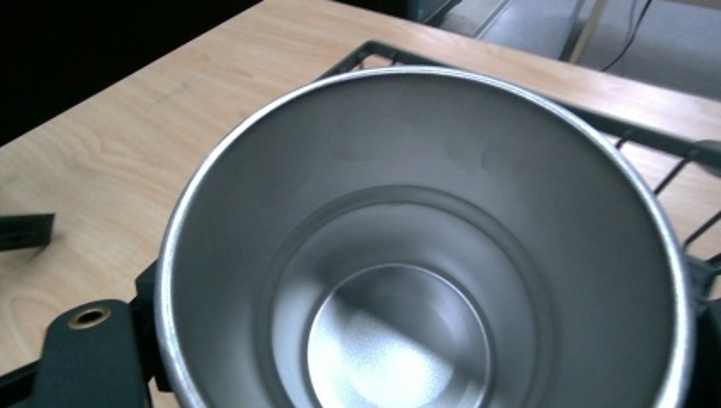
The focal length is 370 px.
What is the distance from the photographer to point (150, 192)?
0.302m

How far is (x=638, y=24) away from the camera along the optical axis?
5.467ft

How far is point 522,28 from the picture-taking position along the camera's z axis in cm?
178.5

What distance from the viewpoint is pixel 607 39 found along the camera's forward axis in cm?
161.9

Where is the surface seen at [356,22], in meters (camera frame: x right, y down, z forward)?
(-0.005, -0.231, 0.471)

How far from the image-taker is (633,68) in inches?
59.54

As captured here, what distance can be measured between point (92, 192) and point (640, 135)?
38.2 cm

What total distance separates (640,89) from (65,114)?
57.8 centimetres

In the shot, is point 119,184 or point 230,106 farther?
point 230,106

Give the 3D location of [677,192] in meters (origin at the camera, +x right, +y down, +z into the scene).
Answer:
(0.242, -0.008, 0.279)

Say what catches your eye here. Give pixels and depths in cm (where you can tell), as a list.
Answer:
- steel cup [425,247]
- pale wooden table [128,145]: 34.0 cm
- black wire basket [672,141]

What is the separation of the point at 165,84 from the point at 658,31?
2.142 m

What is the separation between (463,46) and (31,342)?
46.2cm

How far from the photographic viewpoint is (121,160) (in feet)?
1.075

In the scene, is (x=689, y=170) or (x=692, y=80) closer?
(x=689, y=170)

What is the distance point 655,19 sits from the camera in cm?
175.0

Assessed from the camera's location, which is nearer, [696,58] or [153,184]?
[153,184]

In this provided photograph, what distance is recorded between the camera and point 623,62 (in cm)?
154.3
